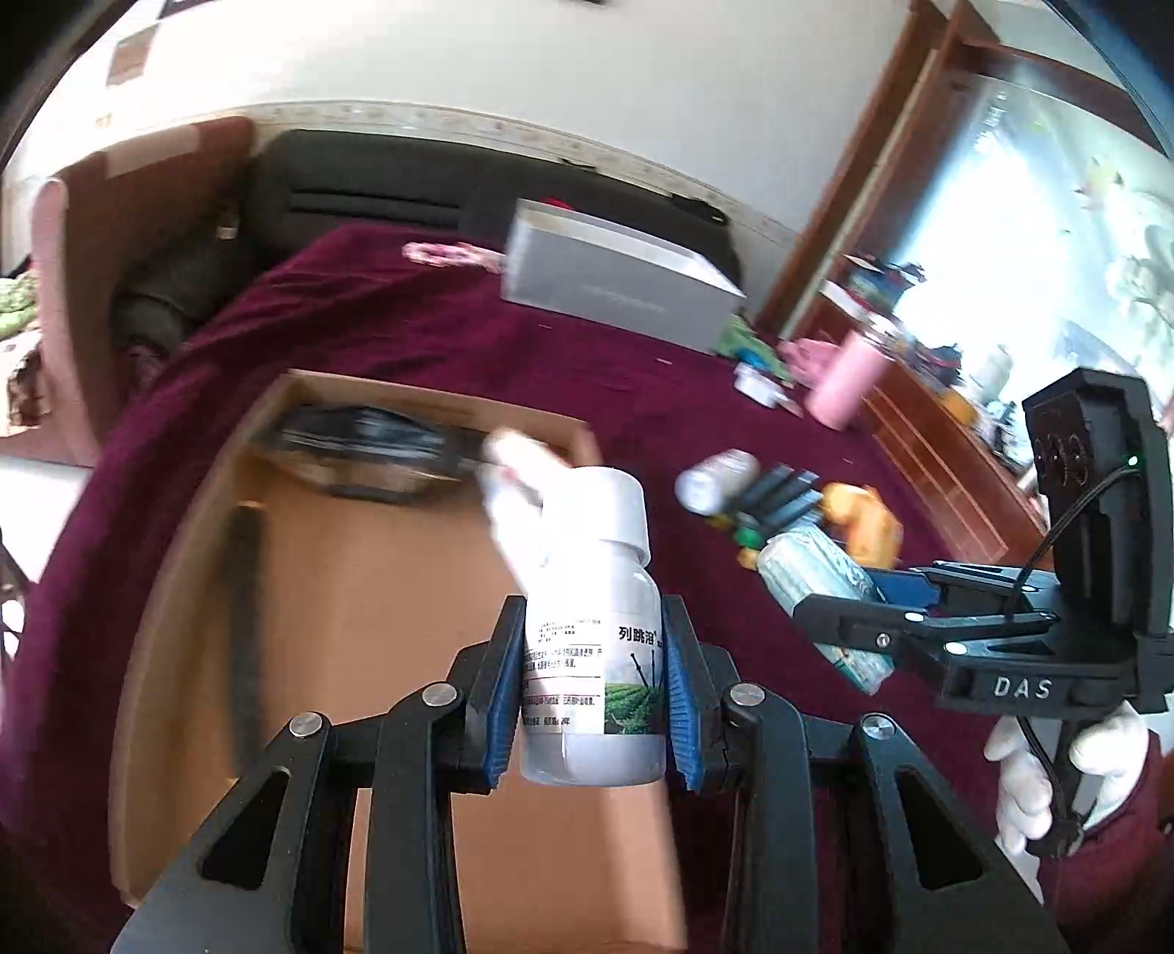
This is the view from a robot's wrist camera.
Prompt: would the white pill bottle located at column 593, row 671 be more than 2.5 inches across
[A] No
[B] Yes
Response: [A] No

